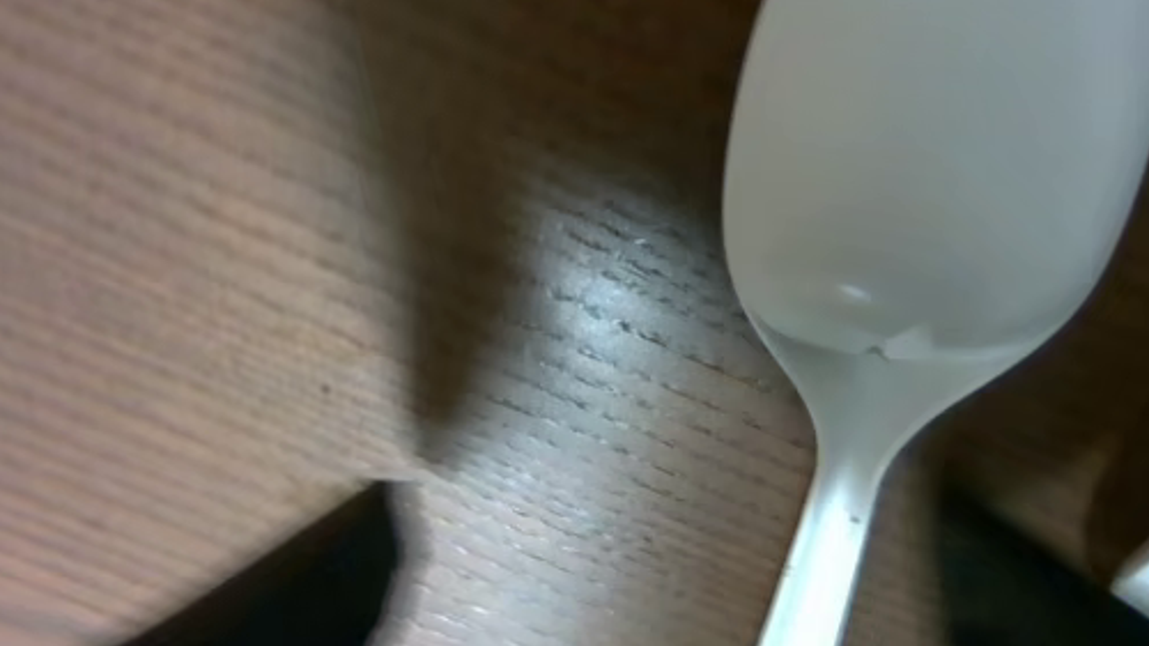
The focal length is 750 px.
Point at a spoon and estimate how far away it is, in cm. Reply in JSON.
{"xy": [954, 86], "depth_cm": 6.9}
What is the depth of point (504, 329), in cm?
9.0
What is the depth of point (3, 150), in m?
0.085
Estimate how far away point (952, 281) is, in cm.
8.0
